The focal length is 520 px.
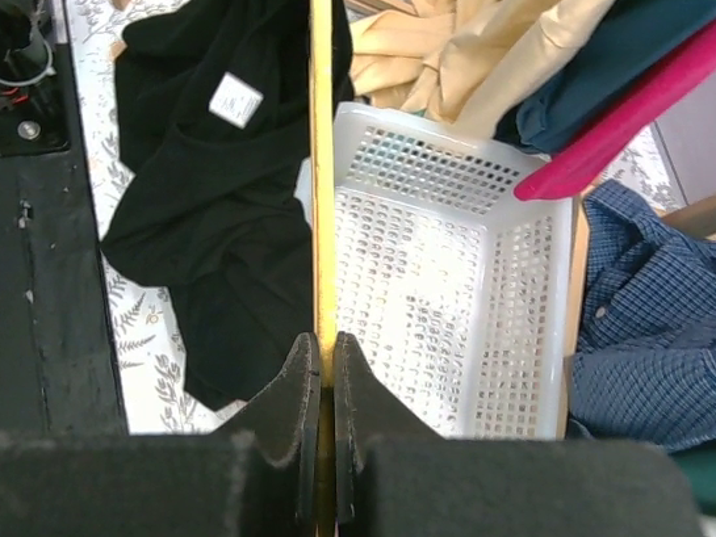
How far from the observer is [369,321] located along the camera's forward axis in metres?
0.542

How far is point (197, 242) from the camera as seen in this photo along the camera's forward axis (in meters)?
0.406

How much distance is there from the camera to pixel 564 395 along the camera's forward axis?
0.485 m

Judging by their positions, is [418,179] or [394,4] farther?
[394,4]

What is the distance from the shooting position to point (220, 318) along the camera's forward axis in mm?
410

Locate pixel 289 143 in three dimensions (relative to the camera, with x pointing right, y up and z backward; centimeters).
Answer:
(-6.1, 11.0, -45.6)

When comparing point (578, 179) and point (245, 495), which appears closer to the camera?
point (245, 495)

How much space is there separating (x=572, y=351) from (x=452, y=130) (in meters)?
0.254

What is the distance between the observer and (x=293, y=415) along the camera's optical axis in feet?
0.280

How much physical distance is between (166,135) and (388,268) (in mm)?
260

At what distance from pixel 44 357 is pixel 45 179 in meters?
0.179

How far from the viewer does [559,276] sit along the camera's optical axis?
1.622ft

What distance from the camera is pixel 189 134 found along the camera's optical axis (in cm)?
46.4

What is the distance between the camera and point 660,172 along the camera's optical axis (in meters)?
0.698

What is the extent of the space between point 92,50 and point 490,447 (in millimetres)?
643

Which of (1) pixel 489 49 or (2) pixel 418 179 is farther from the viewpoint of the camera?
(2) pixel 418 179

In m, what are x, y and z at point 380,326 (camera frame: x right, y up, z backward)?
(0.023, -0.061, -0.544)
